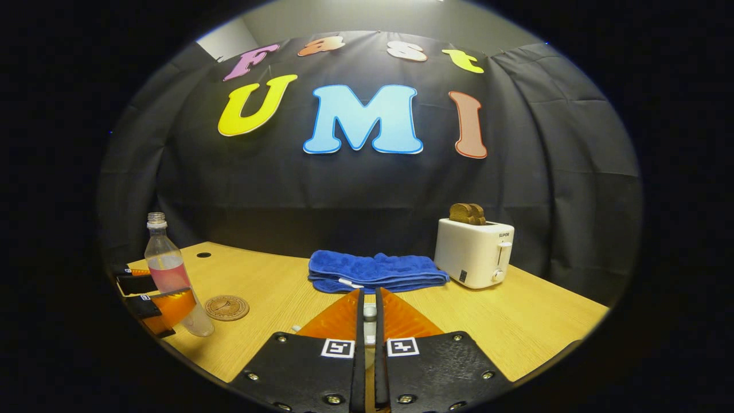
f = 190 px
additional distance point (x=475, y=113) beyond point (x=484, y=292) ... 22 centimeters
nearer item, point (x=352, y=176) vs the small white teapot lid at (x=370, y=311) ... the small white teapot lid at (x=370, y=311)
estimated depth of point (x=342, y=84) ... 53 centimeters
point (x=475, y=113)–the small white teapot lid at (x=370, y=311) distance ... 81 centimeters
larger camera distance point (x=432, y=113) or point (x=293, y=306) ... point (x=432, y=113)
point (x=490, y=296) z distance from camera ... 30 centimeters
